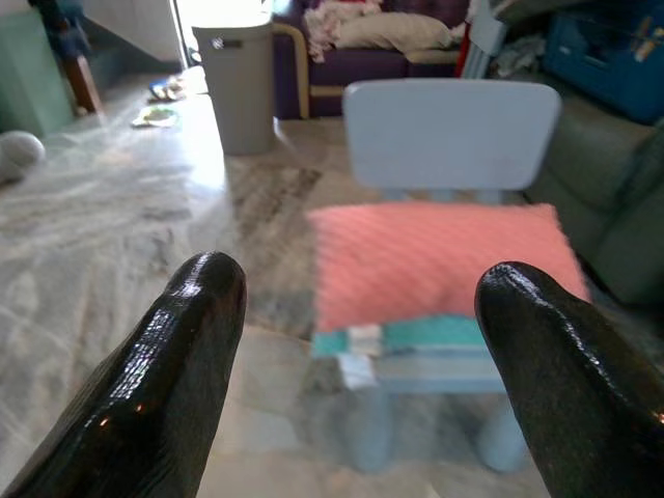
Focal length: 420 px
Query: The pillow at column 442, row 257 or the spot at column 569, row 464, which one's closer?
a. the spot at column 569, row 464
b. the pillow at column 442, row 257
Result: a
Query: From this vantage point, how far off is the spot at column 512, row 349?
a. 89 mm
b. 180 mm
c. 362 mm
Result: a
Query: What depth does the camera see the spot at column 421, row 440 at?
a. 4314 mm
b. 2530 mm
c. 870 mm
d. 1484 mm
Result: c
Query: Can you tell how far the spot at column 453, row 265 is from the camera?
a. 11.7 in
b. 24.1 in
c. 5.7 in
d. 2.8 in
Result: b
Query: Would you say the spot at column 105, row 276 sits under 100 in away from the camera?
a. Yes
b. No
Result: a
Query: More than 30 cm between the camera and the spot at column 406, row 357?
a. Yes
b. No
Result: a
